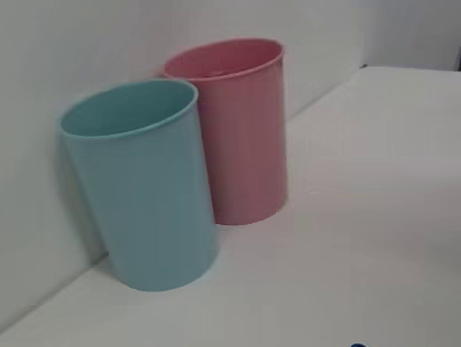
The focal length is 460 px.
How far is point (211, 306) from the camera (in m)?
0.544
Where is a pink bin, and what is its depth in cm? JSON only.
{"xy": [234, 132], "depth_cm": 58.1}
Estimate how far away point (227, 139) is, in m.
0.587
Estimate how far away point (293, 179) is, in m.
0.740
